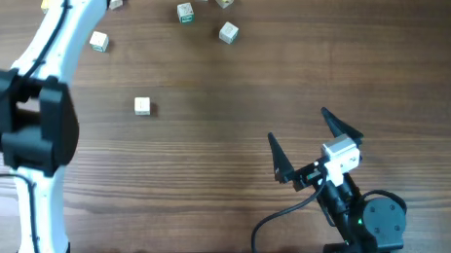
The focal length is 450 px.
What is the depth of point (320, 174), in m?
0.670
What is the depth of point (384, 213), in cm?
58.3
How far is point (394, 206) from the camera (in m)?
0.586
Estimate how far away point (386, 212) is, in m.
0.584
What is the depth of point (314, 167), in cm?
67.2
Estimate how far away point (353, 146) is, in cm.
69.7
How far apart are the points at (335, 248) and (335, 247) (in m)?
0.002
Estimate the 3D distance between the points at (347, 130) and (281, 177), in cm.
12.6
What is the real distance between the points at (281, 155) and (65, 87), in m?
0.359
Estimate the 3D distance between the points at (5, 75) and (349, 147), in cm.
52.1
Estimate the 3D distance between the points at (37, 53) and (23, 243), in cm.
29.6
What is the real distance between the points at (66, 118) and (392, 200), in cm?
43.6
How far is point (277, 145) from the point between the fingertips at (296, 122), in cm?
5.8
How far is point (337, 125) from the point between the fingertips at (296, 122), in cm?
6.3
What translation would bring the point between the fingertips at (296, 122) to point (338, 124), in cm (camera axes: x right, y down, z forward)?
5.8, 0.2, -2.9
